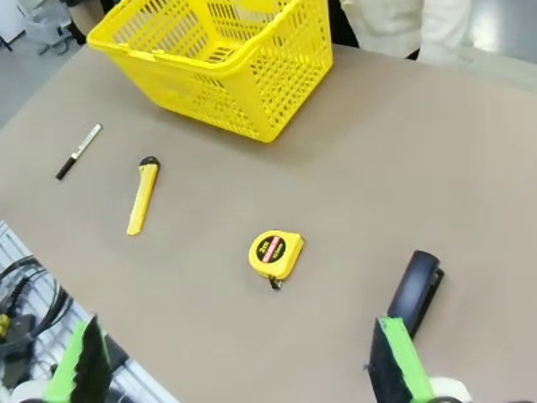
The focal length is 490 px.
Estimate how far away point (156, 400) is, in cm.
59.2
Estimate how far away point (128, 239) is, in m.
0.80
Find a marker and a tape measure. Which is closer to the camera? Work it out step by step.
Marker: at (93, 132), depth: about 102.6 cm
Tape measure: at (273, 254), depth: about 58.3 cm
Depths: 58.3 < 102.6
Closer: tape measure
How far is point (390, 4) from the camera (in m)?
0.70
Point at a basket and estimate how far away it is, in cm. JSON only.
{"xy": [222, 37], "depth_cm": 89.0}
